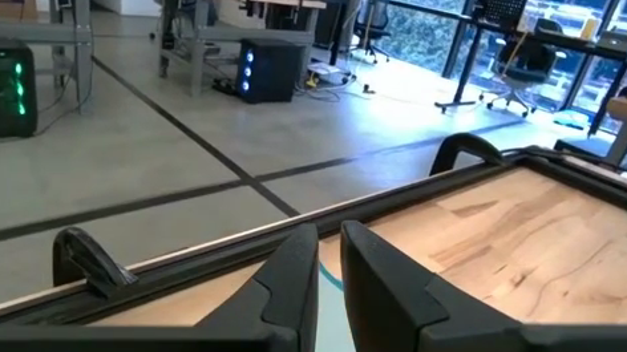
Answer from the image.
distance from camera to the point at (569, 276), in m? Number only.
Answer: 0.48
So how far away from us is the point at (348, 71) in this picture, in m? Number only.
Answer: 4.92
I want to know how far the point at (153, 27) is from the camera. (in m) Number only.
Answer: 5.28
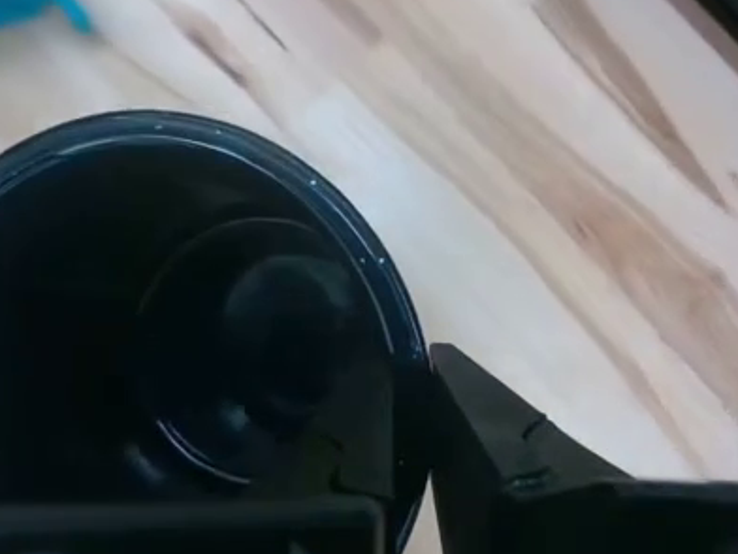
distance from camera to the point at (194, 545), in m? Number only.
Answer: 0.04
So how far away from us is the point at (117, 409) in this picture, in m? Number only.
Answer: 0.14
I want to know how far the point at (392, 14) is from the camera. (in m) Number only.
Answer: 0.22
